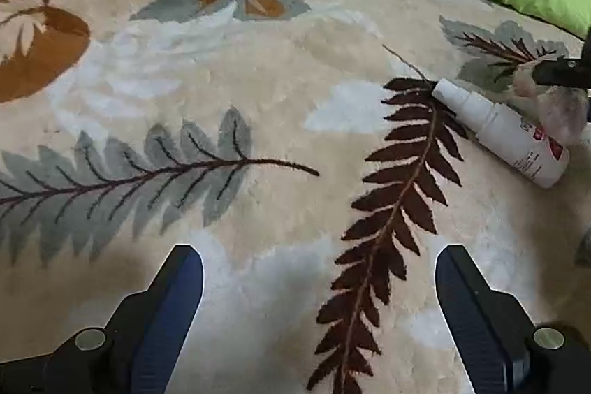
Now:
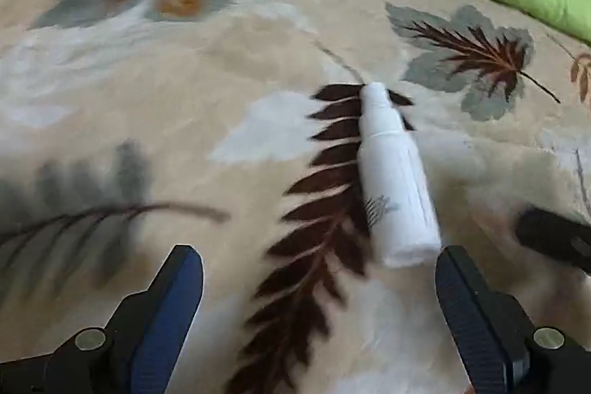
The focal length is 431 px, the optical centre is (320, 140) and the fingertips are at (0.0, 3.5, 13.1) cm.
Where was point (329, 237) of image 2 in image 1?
[401, 198]
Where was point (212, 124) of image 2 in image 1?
[303, 101]
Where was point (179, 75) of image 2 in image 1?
[272, 61]
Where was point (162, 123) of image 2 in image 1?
[260, 98]
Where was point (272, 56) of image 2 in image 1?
[350, 52]
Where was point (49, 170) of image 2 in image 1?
[159, 130]
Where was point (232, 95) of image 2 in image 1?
[319, 79]
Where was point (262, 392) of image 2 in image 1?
[348, 321]
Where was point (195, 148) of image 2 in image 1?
[290, 118]
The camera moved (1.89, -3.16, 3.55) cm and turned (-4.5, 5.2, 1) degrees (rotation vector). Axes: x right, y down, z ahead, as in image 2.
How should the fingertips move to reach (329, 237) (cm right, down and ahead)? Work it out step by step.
In image 1: (401, 198)
Lens distortion: small
Corrected for the turn = (401, 198) rotated by (4.5, -5.2, -1) degrees = (361, 162)
Shift in y = 162 - 237 = -75 px
Pixels from centre = 162 - 140 = 22 px
Depth = (focal length * move down - pixels from centre * move ahead) / shift = (431 * (-3.16) - 22 * 3.55) / (-75) = (-1361.96 - 78.1) / (-75) = -1440.06 / (-75) = 19.2 cm
Right of the camera = (x - centre x) * depth / focal length = (329 - 320) * 19.2 / 431 = 0.4 cm
Down from the camera = (y - centre y) * depth / focal length = (237 - 140) * 19.2 / 431 = 4.3 cm
Offset = (right, down, depth) - fingertips = (0.4, 4.3, 19.2) - (0.0, 3.5, 13.1) = (0.4, 0.8, 6.1) cm
Between the fingers? no
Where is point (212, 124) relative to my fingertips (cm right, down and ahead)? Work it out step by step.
In image 1: (303, 101)
Lens distortion: small
Corrected for the turn = (303, 101) rotated by (4.5, -5.2, -1) degrees = (262, 67)
Shift in y = 67 - 124 = -57 px
Pixels from centre = 67 - 140 = -73 px
Depth = (focal length * move down - pixels from centre * move ahead) / shift = (431 * (-3.16) - (-73) * 3.55) / (-57) = (-1361.96 - (-259.15)) / (-57) = -1102.81 / (-57) = 19.3 cm
Right of the camera: about -5.0 cm
Down from the camera: about -0.7 cm
Offset = (right, down, depth) - fingertips = (-5.0, -0.7, 19.3) - (0.0, 3.5, 13.1) = (-5.0, -4.2, 6.2) cm
Between the fingers? no
